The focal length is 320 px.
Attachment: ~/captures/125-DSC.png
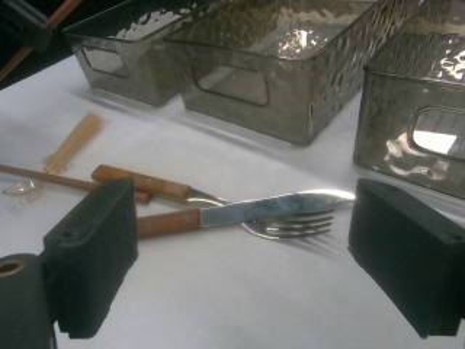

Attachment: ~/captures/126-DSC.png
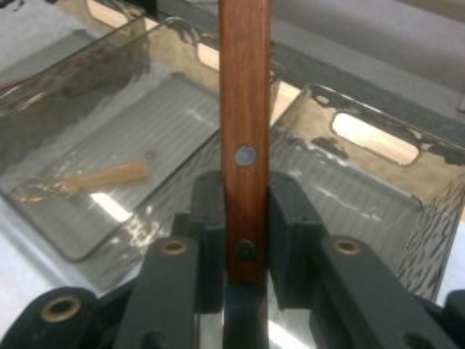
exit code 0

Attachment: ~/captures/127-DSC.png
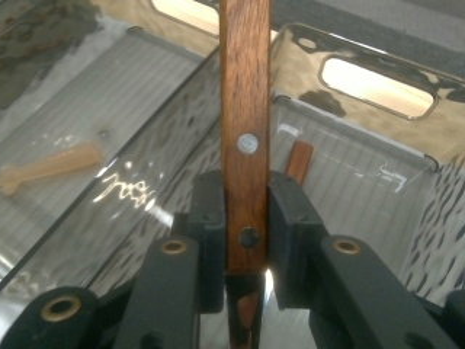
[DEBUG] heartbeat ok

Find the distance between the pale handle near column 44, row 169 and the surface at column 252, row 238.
22.3cm
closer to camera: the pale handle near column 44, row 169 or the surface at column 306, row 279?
the surface at column 306, row 279
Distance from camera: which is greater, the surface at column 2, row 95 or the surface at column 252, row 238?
the surface at column 2, row 95
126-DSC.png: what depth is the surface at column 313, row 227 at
6.9cm
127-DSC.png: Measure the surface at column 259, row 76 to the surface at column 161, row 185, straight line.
17.8cm
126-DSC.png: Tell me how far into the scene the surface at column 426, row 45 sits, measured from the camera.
178.1cm
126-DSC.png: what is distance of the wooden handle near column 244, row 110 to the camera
8.2cm
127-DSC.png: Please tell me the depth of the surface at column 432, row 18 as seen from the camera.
144.3cm
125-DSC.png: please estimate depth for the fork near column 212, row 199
23.8cm
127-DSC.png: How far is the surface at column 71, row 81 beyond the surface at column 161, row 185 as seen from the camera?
5.5cm
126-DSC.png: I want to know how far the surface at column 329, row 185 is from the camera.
33.7cm
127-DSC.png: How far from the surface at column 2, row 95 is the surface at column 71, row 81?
6.3cm
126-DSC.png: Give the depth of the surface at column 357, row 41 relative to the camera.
175.8cm
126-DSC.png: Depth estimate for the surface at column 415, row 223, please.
31.6cm
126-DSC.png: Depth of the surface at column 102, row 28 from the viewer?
44.3cm
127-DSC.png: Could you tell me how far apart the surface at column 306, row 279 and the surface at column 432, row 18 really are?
177.0cm
